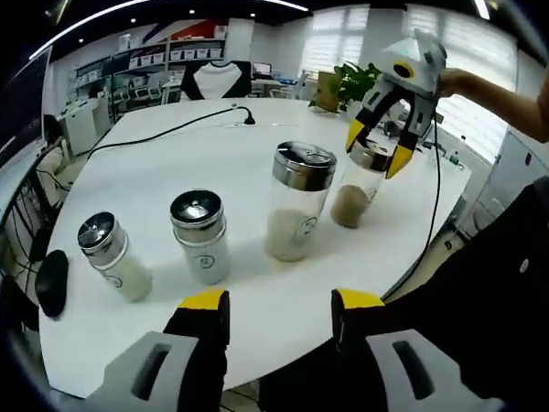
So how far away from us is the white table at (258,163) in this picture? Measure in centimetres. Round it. roughly 39 cm
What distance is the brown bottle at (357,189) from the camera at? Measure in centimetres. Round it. roughly 23 cm
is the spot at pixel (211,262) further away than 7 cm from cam yep
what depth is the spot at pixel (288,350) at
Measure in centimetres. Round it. roughly 14 cm
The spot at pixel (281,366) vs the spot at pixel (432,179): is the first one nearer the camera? yep
